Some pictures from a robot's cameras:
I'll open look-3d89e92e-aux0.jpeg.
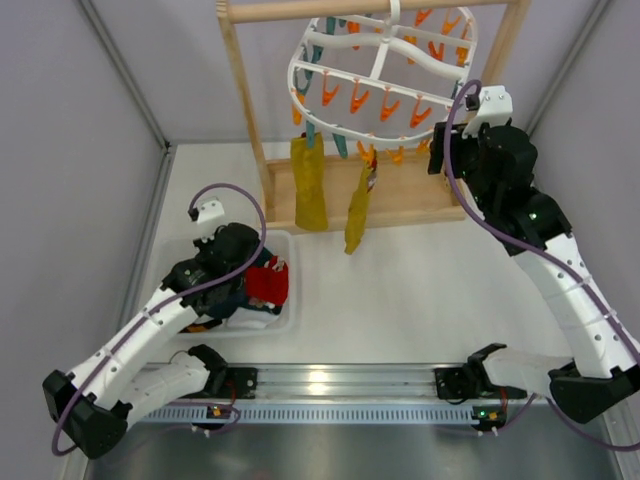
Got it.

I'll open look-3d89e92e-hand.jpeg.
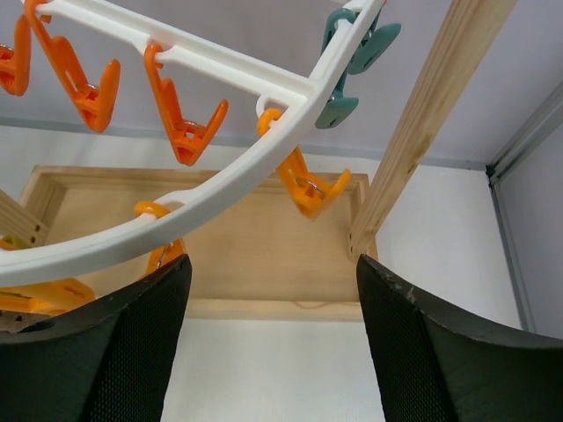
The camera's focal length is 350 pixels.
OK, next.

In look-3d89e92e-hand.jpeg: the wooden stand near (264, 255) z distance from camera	56.1 cm
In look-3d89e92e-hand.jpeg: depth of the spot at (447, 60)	24.0 cm
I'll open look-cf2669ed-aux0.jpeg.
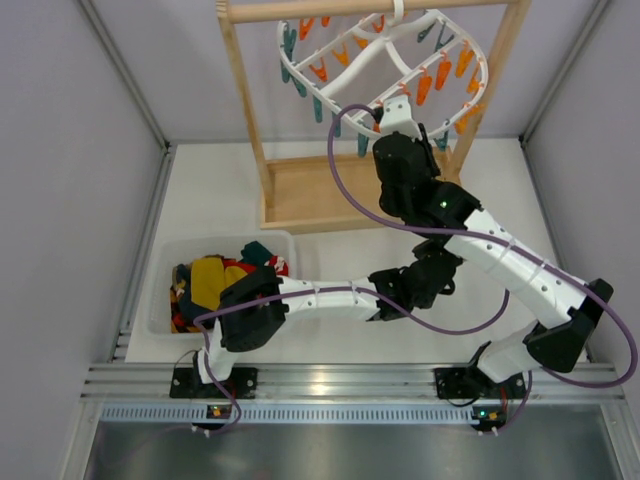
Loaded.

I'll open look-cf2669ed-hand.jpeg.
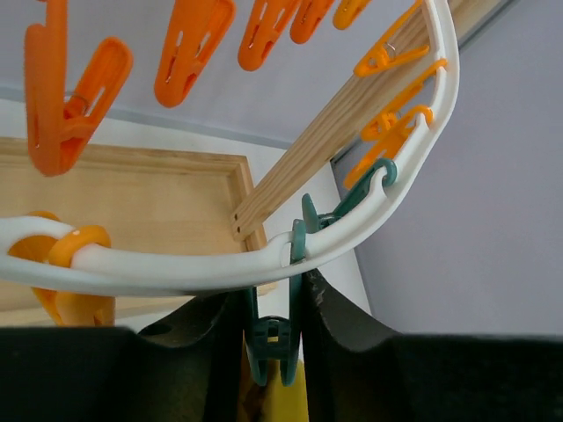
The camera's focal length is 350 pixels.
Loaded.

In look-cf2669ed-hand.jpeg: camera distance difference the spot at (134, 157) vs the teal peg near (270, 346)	38.8 cm
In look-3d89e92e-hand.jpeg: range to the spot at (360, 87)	57.1 cm
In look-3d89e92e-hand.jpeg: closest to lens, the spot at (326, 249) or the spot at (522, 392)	the spot at (522, 392)
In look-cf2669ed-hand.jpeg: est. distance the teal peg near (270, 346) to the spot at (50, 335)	9.5 cm
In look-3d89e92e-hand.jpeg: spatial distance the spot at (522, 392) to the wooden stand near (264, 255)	51.3 cm
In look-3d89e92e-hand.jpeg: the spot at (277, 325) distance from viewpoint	51.0 cm
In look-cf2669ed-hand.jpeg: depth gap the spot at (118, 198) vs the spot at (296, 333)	38.9 cm
